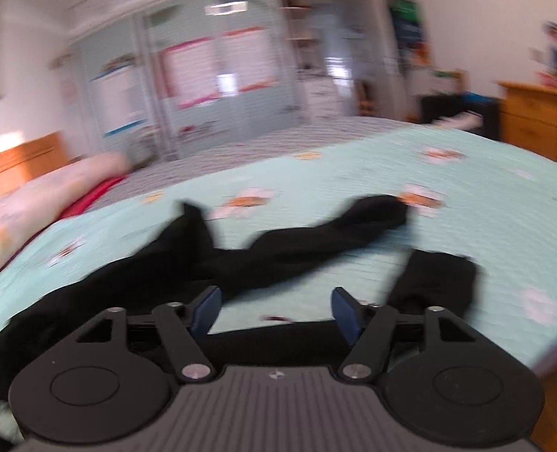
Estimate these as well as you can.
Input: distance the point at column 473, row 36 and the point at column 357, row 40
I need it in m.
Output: Around 1.43 m
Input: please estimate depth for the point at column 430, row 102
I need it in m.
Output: Around 1.57 m
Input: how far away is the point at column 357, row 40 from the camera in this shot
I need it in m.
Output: Around 2.45 m
